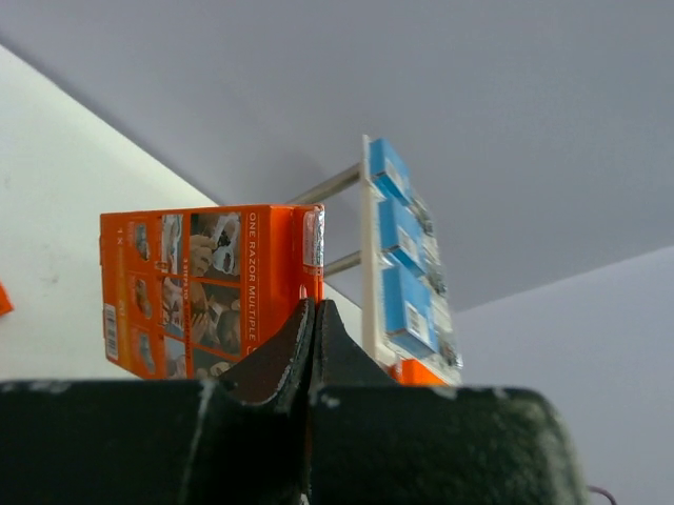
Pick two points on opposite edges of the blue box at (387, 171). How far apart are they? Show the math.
True size ~ 9.0 cm
Edges: (369, 147), (410, 201)
Size in pixels = sqrt((410 - 369)**2 + (201 - 147)**2) = 68 px
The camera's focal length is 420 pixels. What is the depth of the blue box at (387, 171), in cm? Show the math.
Distance = focal length * true size / size in pixels = 420 * 9.0 / 68 = 55.6 cm
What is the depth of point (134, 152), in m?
0.683
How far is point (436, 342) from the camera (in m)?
0.455
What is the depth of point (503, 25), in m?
0.531
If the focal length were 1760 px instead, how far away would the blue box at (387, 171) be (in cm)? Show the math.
Distance = focal length * true size / size in pixels = 1760 * 9.0 / 68 = 232.9 cm
